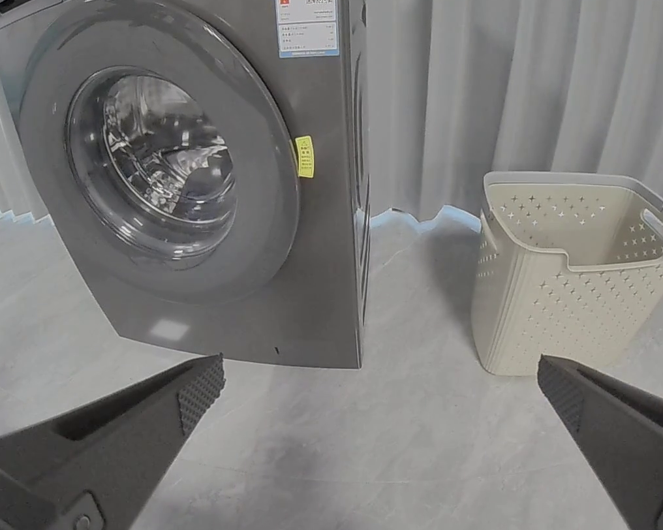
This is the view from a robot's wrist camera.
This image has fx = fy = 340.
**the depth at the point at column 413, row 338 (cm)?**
76.1 centimetres

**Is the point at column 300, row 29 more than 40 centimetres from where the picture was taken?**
nope

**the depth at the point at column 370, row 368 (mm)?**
718 millimetres

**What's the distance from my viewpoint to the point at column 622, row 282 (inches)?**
17.5 inches

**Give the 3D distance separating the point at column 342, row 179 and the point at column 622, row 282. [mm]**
485 millimetres

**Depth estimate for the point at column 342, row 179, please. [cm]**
41.5 centimetres

